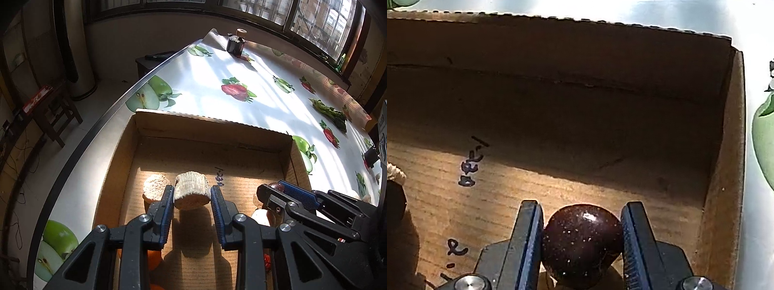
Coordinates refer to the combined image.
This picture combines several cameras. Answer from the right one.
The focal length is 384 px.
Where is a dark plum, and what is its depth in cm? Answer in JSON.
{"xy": [582, 244], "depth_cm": 10.6}
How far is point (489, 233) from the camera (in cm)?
13.9
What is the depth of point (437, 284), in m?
0.132
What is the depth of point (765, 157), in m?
0.137
